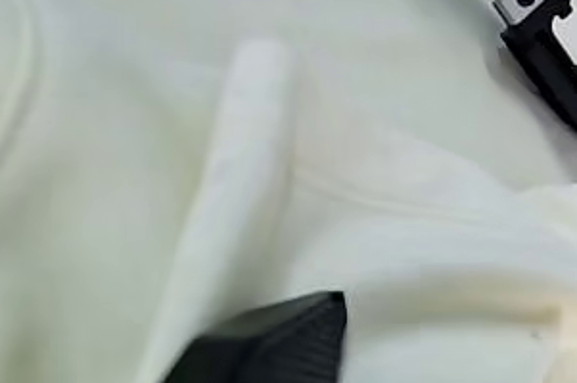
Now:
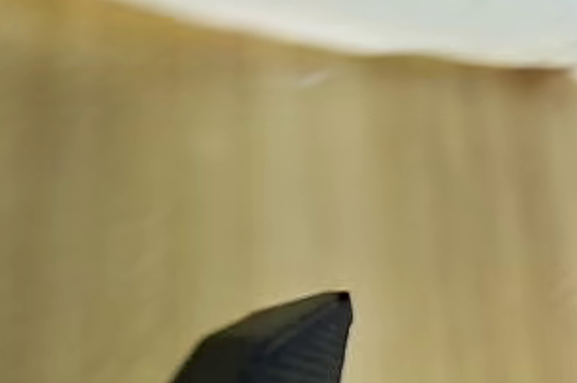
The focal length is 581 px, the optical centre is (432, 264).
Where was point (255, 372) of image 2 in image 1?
on the gripper
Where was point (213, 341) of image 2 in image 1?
on the gripper
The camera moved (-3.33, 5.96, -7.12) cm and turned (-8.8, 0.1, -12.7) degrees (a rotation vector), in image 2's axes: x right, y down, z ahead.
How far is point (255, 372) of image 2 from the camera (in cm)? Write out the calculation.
Same point in image 1: it moves with the camera, so can't triangulate
Depth by eye ≈ 6.6 cm
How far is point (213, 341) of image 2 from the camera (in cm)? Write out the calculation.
Same point in image 1: it moves with the camera, so can't triangulate
Depth by eye ≈ 7.5 cm
